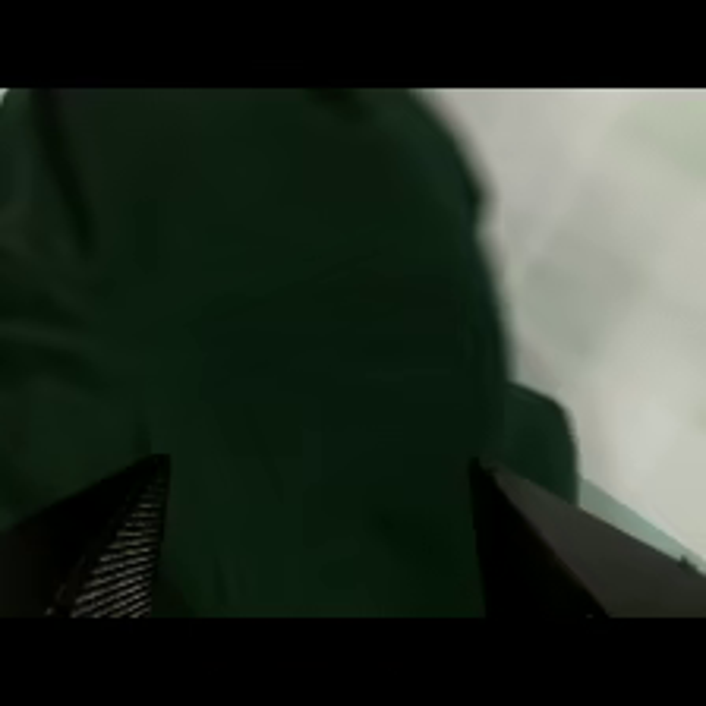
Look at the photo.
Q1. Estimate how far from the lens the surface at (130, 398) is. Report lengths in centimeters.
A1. 31.7

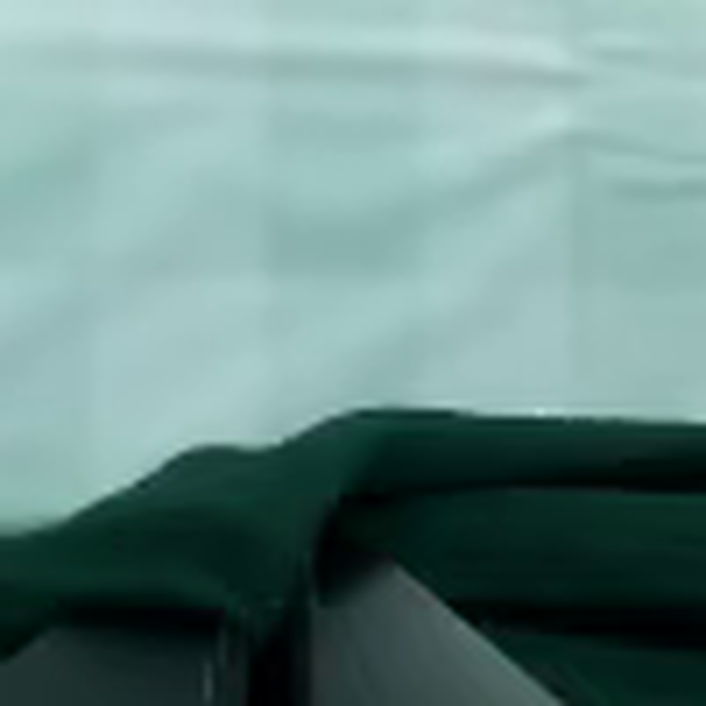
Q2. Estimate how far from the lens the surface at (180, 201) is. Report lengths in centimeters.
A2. 37.2

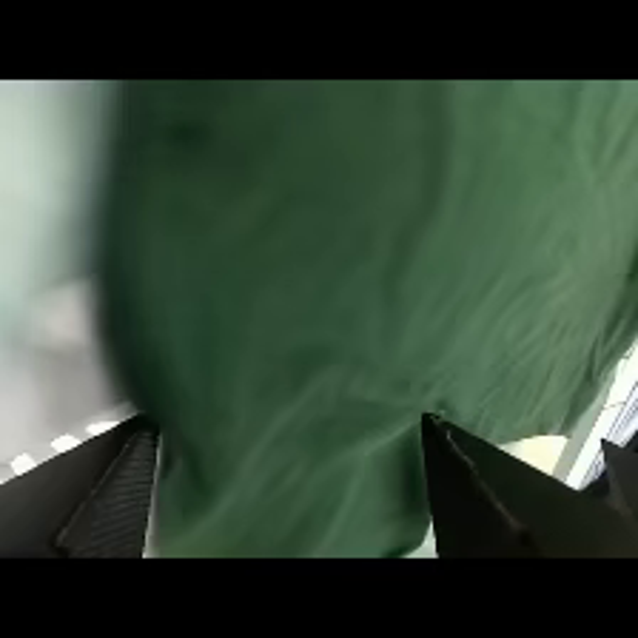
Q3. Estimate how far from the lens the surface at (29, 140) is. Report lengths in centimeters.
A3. 12.2

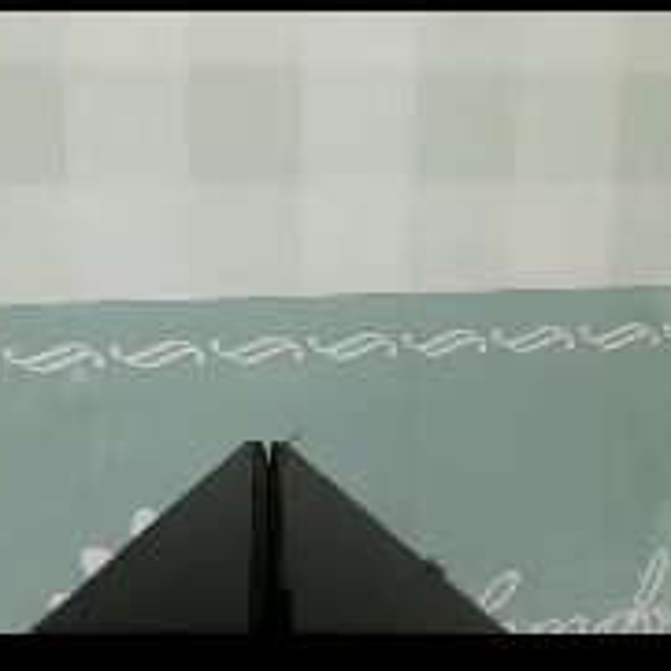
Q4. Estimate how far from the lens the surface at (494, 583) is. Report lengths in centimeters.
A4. 34.6

